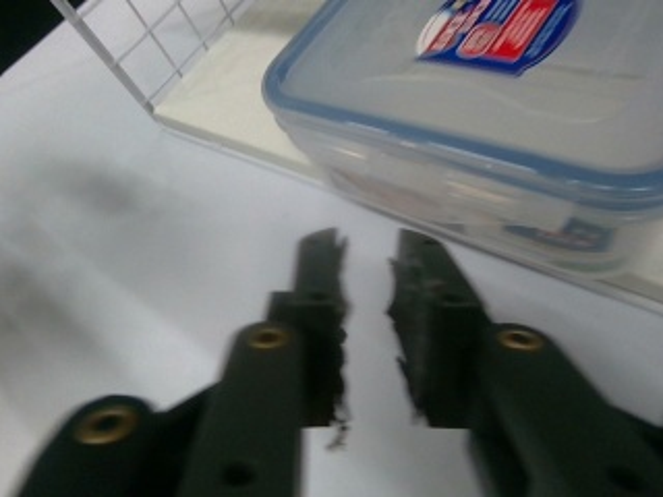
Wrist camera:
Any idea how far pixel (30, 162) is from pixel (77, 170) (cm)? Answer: 5.2 centimeters.
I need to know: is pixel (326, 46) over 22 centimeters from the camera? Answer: No.
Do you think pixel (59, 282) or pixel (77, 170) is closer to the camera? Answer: Pixel (59, 282).
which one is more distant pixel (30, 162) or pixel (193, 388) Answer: Pixel (30, 162).
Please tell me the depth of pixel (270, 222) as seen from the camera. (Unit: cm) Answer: 20.3 centimeters.
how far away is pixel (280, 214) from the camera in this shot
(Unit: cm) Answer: 20.4 centimeters.
